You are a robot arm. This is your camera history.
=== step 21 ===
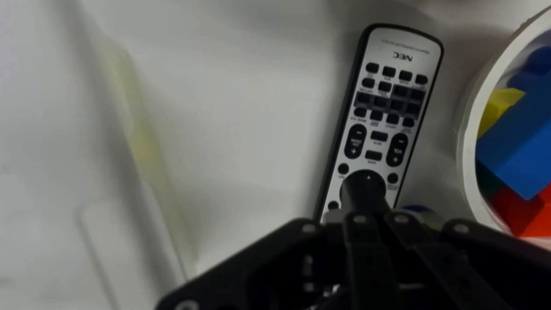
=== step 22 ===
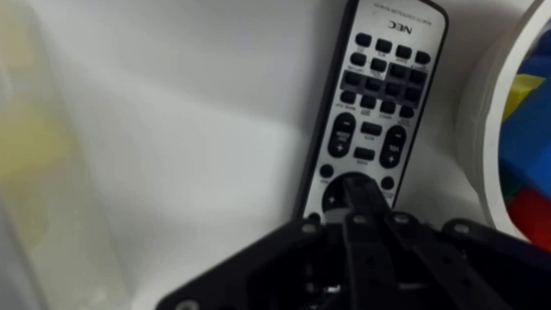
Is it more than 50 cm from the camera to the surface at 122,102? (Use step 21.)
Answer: no
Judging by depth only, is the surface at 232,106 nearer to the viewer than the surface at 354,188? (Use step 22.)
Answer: no
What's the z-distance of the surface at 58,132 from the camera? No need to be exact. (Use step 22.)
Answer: about 17 cm
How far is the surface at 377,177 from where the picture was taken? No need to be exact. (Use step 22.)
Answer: about 18 cm
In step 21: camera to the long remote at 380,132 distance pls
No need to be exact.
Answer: about 22 cm
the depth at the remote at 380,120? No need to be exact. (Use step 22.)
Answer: about 17 cm
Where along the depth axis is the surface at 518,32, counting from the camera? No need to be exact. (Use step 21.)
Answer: about 19 cm
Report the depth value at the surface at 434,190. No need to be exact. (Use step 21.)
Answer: about 26 cm
